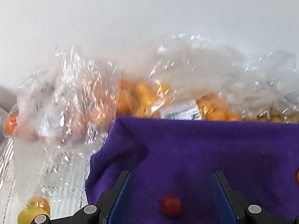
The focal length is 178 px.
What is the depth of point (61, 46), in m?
0.253
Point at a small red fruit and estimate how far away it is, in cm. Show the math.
Pixel: (171, 205)
Opposite edges: (160, 205), (182, 205)
Apparent span = 182 − 160 = 22 px
Actual span ≈ 2.2 cm
Depth = focal length × actual span ÷ apparent span = 178 × 2.2 ÷ 22 = 17.8 cm
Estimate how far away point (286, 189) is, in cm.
21.0
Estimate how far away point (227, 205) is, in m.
0.078
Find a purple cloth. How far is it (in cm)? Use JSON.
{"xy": [204, 157], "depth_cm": 24.0}
